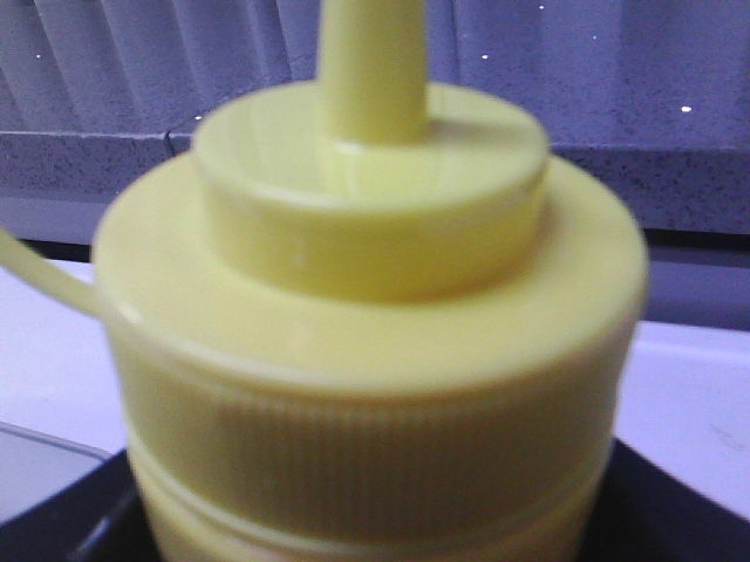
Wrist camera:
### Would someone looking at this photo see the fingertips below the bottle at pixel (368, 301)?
yes

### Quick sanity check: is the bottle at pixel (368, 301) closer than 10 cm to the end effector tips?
yes

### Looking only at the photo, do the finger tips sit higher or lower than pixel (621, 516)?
higher

